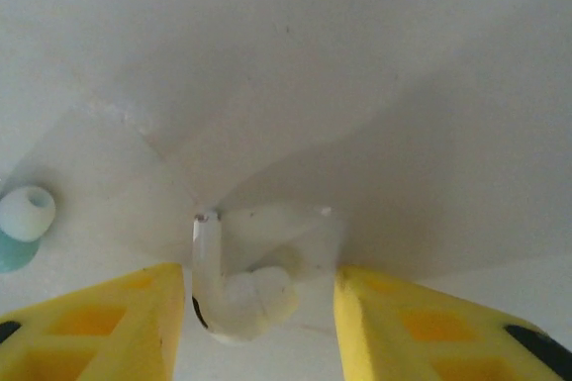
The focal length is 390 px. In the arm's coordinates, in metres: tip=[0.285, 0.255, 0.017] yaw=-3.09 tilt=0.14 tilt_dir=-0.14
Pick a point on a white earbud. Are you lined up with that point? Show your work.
White earbud: pixel (240, 302)
Going straight down, the gripper lands at: (259, 282)
Error right in the image ≈ -0.003 m
Error up in the image ≈ 0.001 m
Image right, in the arm's axes = (cos(yaw), sin(yaw)) = (cos(-3.09), sin(-3.09)) = (-0.999, -0.052)
Image up, in the arm's axes = (-sin(yaw), cos(yaw)) = (0.052, -0.999)
Move = error right * image right + error up * image up = -0.003 * (-0.999, -0.052) + 0.001 * (0.052, -0.999) = (0.003, -0.001) m
Target = tip + move = (0.285, 0.255) + (0.003, -0.001) = (0.288, 0.254) m
Distance to move = sqrt(0.003^2 + (-0.001)^2) = 0.003 m
Lined up (within 0.02 m)? 0.003 < 0.02, so yes
